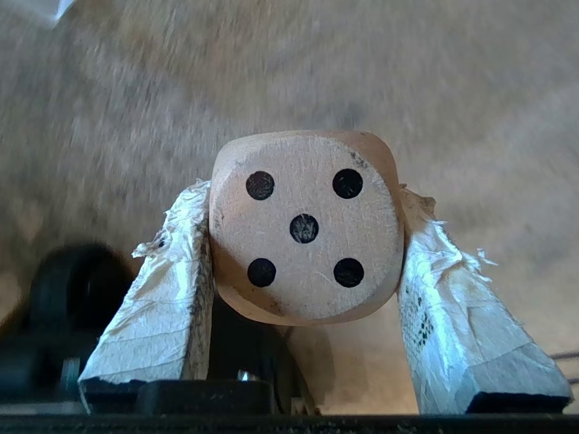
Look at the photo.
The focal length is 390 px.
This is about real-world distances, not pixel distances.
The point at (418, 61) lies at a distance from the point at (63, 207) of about 47 centimetres.
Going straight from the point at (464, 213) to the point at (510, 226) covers 7 centimetres.
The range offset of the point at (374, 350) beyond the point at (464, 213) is 25 centimetres.
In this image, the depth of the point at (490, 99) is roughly 41 centimetres.
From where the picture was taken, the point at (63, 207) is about 50 centimetres away.
